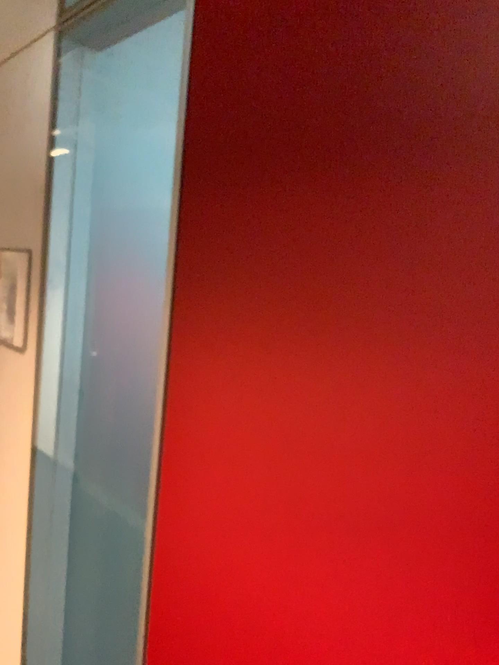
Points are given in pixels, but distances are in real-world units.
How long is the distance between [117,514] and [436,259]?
0.90 meters

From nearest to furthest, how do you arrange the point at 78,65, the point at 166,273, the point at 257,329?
the point at 257,329 → the point at 166,273 → the point at 78,65

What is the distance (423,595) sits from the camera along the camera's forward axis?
509 mm

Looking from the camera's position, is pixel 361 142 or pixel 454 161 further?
pixel 361 142

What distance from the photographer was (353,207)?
57 cm

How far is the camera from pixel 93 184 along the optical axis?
46.9 inches

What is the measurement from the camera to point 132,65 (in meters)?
1.11

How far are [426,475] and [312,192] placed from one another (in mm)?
314

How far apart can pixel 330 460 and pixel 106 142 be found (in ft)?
2.83

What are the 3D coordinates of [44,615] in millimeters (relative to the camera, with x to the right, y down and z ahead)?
(-437, 621, 1204)

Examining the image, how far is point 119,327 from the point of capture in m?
1.15

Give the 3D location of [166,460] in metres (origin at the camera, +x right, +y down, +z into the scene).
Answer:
(-0.12, 0.19, 0.81)

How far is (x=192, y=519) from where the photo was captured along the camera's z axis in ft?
2.50

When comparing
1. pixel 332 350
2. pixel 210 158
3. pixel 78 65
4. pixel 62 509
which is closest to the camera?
pixel 332 350

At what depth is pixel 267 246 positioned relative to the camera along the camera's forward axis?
2.18 ft

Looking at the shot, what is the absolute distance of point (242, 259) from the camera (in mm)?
696

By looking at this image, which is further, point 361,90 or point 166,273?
point 166,273

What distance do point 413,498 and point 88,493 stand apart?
0.90 m

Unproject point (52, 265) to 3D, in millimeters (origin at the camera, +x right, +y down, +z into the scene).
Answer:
(-401, -123, 1150)

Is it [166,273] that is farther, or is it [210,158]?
[166,273]

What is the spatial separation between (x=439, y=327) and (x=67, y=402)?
905 millimetres

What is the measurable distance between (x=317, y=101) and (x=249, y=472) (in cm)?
43

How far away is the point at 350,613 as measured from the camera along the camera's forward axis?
1.86ft
